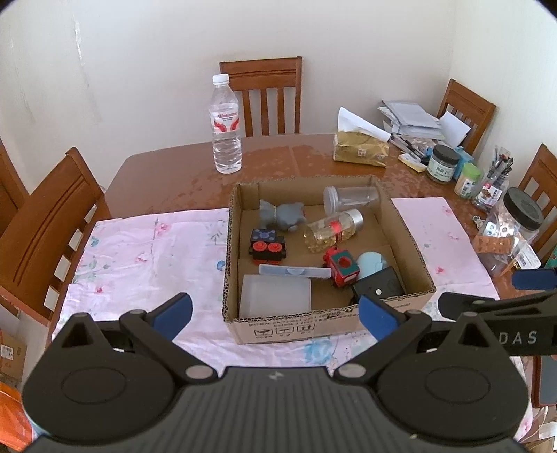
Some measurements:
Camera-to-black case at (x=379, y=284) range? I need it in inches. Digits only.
12.5
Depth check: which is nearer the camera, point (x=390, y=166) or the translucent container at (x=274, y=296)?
translucent container at (x=274, y=296)
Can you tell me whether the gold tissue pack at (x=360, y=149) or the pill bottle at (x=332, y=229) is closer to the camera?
pill bottle
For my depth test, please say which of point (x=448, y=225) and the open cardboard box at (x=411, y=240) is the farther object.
point (x=448, y=225)
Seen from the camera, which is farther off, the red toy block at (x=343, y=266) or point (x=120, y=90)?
point (x=120, y=90)
